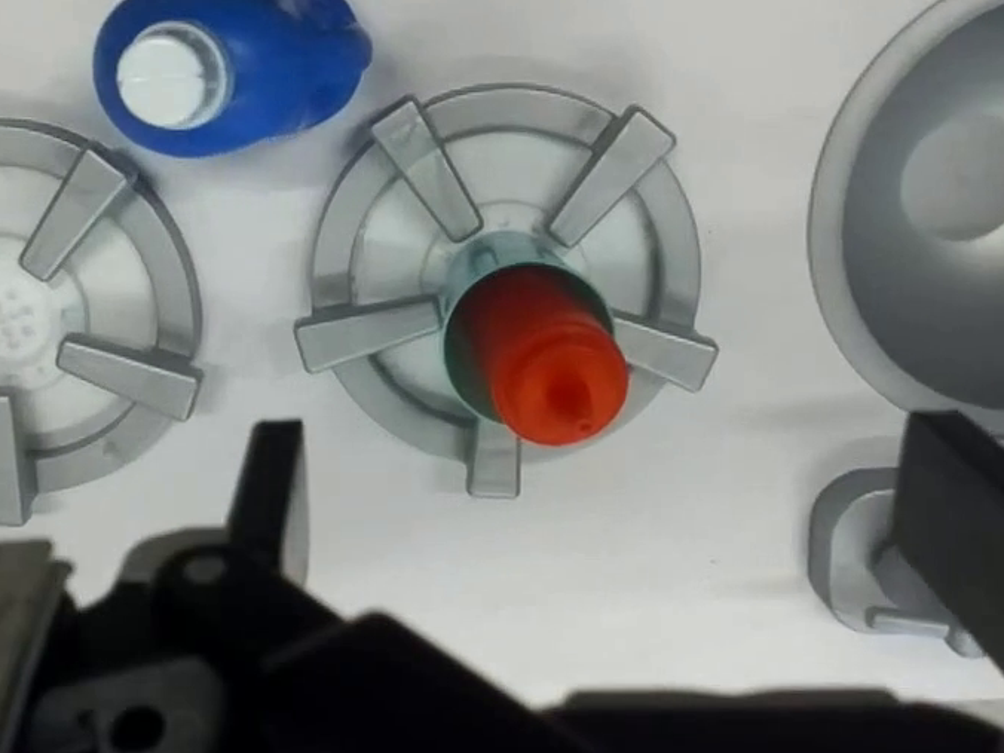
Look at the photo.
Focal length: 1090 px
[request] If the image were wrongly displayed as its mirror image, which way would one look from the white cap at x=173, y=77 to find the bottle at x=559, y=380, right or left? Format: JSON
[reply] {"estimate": "left"}
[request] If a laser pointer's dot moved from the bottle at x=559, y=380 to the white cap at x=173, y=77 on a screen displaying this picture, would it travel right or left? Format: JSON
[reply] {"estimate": "left"}
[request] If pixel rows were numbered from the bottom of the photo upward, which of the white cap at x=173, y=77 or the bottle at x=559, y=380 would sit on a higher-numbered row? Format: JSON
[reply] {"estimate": "the white cap"}
